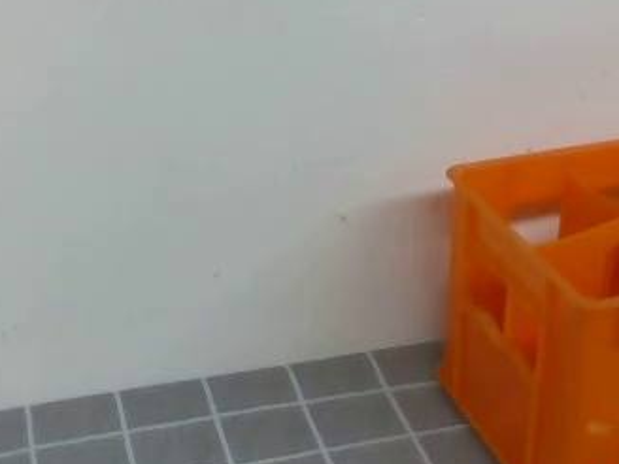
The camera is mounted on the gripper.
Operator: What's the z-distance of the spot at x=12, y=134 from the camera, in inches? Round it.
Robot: 22 inches
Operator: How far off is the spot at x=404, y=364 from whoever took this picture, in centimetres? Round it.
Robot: 67 centimetres
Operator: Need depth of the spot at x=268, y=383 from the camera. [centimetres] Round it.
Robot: 65 centimetres
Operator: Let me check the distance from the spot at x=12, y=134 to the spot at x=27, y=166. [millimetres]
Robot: 19 millimetres
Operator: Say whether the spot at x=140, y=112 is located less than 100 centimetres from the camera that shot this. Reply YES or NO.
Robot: YES
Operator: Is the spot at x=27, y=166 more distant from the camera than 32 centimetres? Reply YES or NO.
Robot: YES
